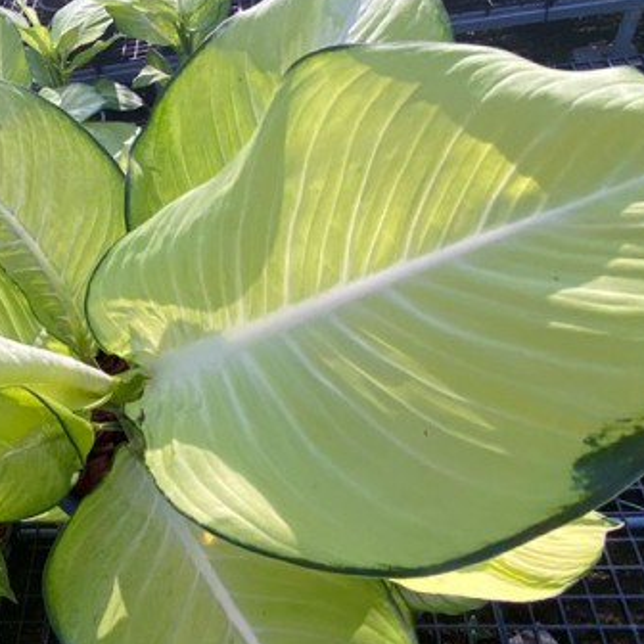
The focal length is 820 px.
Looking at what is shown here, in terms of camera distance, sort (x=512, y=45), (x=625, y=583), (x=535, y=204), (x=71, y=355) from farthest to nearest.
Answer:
1. (x=512, y=45)
2. (x=625, y=583)
3. (x=71, y=355)
4. (x=535, y=204)

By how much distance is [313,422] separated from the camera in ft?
1.52

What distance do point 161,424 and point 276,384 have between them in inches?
3.9

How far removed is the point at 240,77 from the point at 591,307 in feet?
1.27

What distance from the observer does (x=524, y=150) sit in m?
0.42

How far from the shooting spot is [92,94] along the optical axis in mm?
1326

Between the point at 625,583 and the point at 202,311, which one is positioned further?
the point at 625,583

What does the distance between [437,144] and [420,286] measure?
0.07 metres

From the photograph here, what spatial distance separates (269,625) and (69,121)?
471 millimetres

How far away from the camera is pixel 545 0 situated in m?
2.14

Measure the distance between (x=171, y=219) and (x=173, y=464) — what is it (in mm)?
162

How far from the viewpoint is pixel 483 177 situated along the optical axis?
1.42ft

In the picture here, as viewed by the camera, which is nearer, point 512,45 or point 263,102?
point 263,102

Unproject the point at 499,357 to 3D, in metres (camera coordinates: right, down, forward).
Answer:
(0.09, 0.02, 0.41)

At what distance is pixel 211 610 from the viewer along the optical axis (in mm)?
585

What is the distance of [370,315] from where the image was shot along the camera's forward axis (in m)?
0.46

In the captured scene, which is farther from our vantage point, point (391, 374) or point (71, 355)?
point (71, 355)

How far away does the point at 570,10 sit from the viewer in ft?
7.00

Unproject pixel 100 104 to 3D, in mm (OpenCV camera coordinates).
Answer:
(-351, -343, 1304)

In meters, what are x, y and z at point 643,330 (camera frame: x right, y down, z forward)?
(0.14, 0.00, 0.38)

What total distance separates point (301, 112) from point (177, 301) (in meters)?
0.16

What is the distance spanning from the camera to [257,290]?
52cm

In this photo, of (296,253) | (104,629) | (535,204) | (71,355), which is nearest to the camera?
(535,204)
